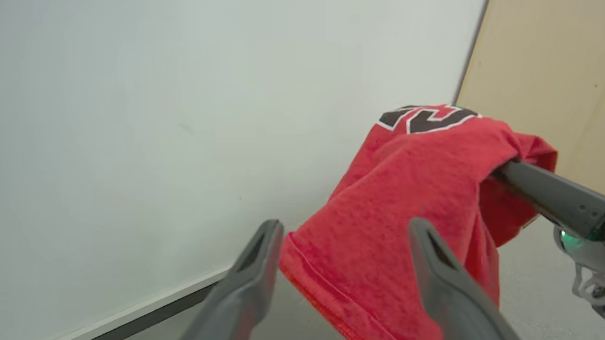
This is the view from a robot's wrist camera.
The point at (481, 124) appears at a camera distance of 17 cm.
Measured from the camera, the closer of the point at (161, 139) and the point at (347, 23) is the point at (161, 139).
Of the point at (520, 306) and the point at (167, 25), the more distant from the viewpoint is the point at (167, 25).
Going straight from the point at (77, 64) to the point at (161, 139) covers 16 cm.
